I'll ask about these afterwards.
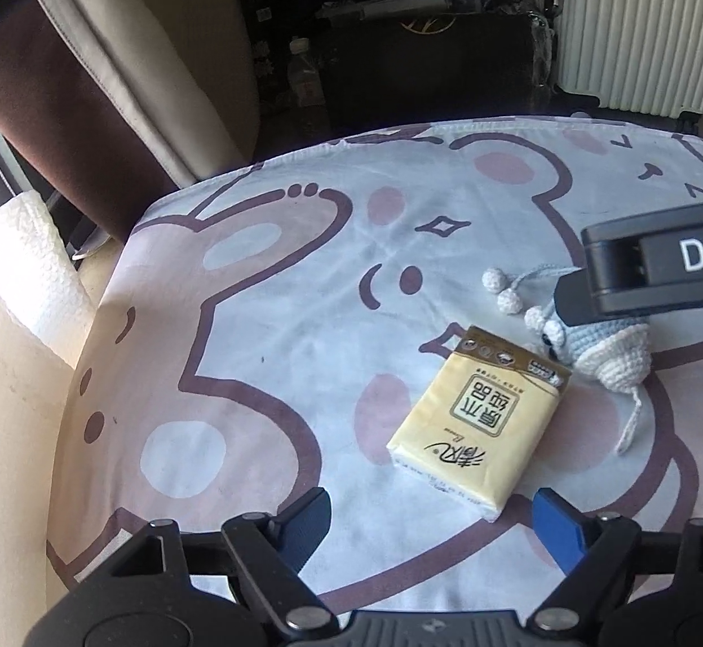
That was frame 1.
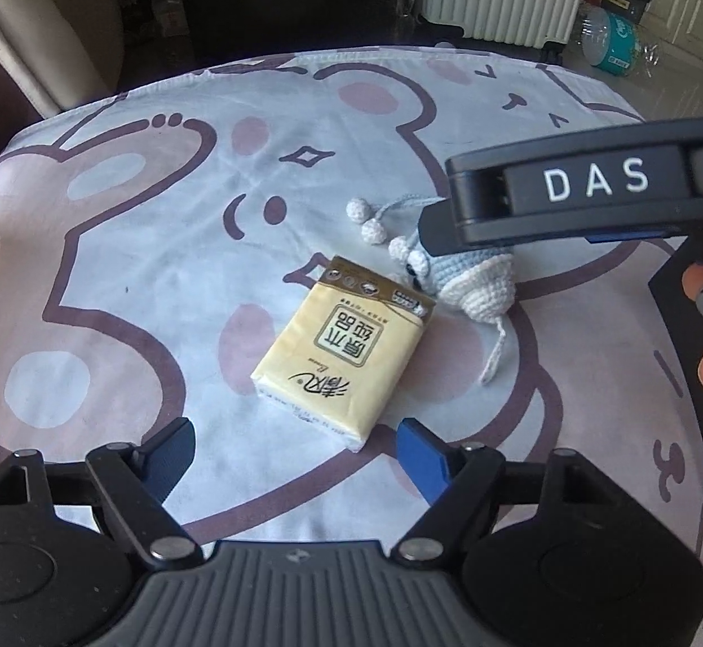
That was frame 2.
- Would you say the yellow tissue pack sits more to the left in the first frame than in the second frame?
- No
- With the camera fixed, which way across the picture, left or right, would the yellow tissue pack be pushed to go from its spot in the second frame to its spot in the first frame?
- Right
